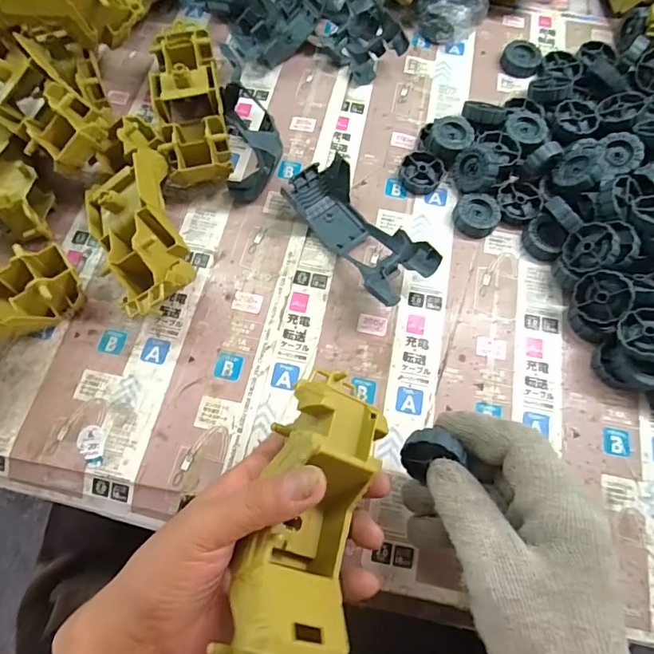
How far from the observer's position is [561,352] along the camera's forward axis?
37.4 cm

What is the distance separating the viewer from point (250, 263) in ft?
1.294

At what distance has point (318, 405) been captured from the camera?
25.4 cm

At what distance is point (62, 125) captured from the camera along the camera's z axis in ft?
1.180

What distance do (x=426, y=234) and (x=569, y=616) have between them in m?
0.290

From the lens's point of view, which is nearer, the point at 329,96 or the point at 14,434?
the point at 14,434

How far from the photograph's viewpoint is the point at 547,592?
21.2cm

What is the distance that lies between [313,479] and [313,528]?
59mm

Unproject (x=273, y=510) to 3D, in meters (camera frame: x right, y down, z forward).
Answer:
(-0.026, 0.088, 0.225)

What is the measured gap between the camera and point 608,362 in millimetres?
357

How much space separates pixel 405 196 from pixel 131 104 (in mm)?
289

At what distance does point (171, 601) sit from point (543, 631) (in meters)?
0.171

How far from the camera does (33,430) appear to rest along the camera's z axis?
34.7cm

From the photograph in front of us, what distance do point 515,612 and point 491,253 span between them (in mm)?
279

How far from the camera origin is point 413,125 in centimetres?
45.2

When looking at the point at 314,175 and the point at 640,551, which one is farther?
the point at 314,175

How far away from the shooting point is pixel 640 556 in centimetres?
32.2

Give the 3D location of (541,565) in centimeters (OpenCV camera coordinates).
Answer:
(10.1, 11.2, 22.0)

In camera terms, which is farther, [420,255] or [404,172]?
[404,172]

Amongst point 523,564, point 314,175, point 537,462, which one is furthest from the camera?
point 314,175

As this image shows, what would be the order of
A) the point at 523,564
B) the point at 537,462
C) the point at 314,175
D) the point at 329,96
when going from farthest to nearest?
the point at 329,96 > the point at 314,175 > the point at 537,462 > the point at 523,564

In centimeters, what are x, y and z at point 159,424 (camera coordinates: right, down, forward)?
(-12.4, 7.2, 34.7)

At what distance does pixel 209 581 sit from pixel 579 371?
30.5cm
